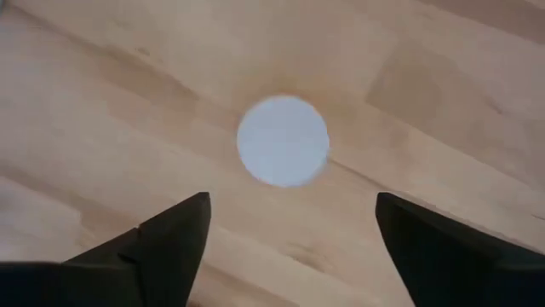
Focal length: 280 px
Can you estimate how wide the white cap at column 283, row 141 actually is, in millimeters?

44

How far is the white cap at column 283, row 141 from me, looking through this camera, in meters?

0.132

